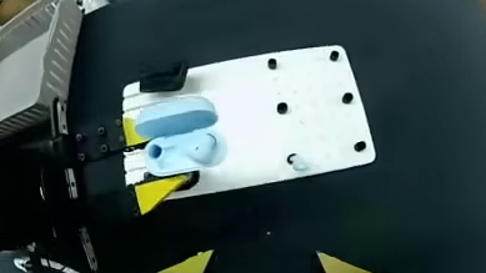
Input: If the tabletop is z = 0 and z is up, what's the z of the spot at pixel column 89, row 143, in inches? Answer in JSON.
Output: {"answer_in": 5.9}
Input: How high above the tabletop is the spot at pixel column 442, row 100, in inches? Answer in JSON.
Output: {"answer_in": 0.0}
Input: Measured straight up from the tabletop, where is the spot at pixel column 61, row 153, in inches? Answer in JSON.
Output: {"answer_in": 6.1}
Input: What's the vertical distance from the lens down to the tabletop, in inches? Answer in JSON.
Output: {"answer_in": 11.7}
